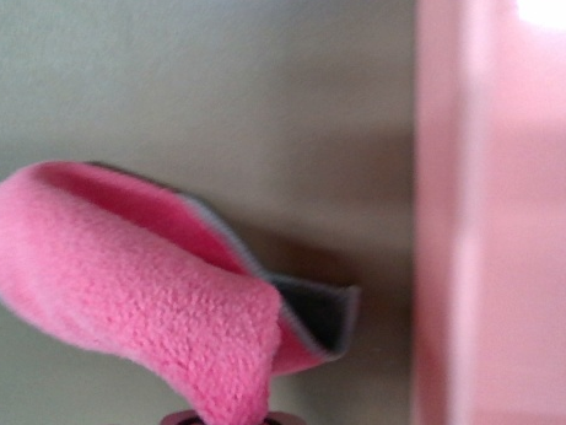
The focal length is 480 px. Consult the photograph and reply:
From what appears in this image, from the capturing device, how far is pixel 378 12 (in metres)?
0.18

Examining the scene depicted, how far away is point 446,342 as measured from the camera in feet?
0.39

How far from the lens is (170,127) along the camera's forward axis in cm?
20.0

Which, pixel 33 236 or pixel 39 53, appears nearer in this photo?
pixel 33 236

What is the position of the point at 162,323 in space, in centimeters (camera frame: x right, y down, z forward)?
(-3.2, 3.0, 12.6)

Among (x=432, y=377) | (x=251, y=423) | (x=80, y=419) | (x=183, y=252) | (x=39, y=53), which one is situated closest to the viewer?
(x=251, y=423)

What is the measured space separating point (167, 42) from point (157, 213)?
0.07m

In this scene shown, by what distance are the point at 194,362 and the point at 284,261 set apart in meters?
0.10

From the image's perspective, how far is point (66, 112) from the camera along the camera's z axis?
20.1 cm

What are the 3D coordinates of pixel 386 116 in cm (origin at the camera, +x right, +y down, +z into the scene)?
(4.1, -3.8, 19.1)

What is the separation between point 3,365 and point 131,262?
0.16 metres

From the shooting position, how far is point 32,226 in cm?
15.0

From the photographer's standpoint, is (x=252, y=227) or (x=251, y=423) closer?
(x=251, y=423)

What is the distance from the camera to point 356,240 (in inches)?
8.11

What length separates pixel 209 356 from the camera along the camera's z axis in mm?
122

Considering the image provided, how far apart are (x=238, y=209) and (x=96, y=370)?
11.4 cm

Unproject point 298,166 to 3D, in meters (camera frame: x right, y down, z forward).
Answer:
(0.007, -0.019, 0.200)

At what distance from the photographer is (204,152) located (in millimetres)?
201

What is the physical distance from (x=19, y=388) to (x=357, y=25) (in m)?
0.24

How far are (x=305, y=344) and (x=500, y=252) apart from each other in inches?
3.60

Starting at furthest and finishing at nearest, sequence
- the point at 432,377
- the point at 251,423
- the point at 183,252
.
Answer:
the point at 432,377, the point at 183,252, the point at 251,423

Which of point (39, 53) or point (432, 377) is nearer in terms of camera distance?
point (39, 53)

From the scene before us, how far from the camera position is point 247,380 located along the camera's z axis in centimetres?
12.1
